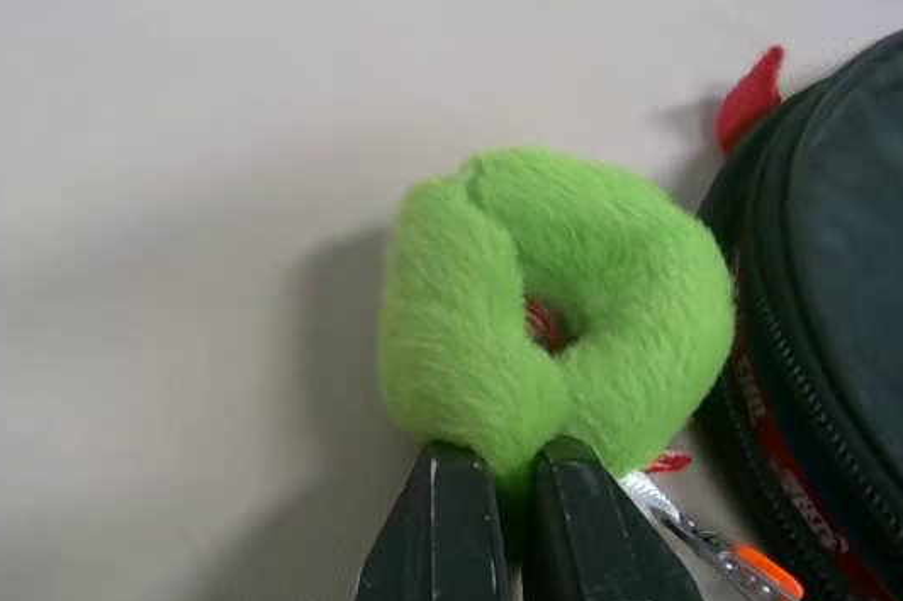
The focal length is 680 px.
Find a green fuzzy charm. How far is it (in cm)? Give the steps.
Pixel: (586, 238)
Endpoints: (381, 322), (732, 322)
Span in the image = 732 - 381 = 351 px
Physical span: about 5.2 cm
Depth = focal length * physical span / span in the image = 680 * 5.2 / 351 = 10.1 cm
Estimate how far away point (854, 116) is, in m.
0.137
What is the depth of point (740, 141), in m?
0.138
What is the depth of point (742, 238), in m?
0.118
